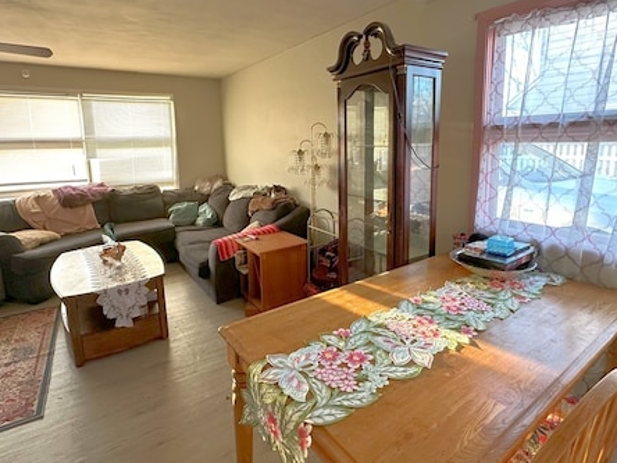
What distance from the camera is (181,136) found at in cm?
497

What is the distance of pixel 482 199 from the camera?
1.84m

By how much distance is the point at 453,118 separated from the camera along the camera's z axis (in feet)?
6.33

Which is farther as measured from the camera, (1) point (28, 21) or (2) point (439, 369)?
(1) point (28, 21)

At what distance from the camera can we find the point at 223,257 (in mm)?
3046

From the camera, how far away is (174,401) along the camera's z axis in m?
2.05

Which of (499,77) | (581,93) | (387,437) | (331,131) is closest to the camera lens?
(387,437)

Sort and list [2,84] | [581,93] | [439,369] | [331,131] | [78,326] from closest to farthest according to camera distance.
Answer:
[439,369] < [581,93] < [78,326] < [331,131] < [2,84]

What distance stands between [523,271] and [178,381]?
197 centimetres

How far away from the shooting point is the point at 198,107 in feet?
16.4

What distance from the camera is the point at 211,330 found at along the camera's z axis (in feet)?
9.08

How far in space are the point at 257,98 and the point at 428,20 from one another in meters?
2.46

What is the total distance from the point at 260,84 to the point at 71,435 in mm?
3467

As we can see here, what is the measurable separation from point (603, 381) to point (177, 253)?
4177 mm

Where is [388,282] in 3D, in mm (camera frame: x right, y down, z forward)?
(351, 211, 1533)

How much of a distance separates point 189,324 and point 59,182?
2.99m

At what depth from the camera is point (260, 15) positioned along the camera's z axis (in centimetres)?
243

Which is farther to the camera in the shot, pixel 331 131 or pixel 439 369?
pixel 331 131

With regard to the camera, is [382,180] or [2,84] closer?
[382,180]

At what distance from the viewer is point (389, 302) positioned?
1.35m

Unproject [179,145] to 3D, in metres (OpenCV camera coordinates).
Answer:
(-1.85, -1.28, 4.98)

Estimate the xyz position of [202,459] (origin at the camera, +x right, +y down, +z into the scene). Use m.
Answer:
(-0.47, 1.00, 1.69)

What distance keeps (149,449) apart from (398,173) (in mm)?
1765
